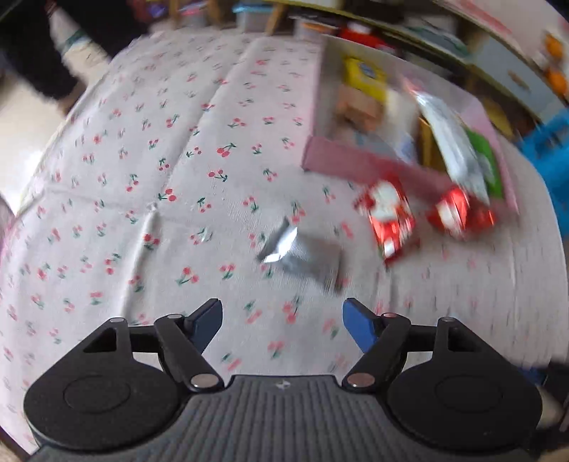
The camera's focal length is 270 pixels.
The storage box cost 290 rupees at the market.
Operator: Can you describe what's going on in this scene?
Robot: A black two-fingered gripper is held over a table covered with a pale cloth patterned in small red and pink motifs. A small silvery packet lies in front of it, with two red packets and a box of assorted items further back. The background is blurry and cluttered.
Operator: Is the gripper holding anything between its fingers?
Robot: No, it's empty.
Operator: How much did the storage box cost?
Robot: The storage box cost 290 rupees.
Operator: Pixel (211, 104) further away than pixel (393, 164)? (yes/no)
Robot: Yes
Operator: How far into the scene is the cloth seen at (142, 160), counting from the camera? Roughly is fine.
Robot: 199mm
Operator: Given pixel (265, 299) and pixel (301, 161), return the one farther from the camera.
Robot: Pixel (301, 161)
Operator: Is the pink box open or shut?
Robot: Open
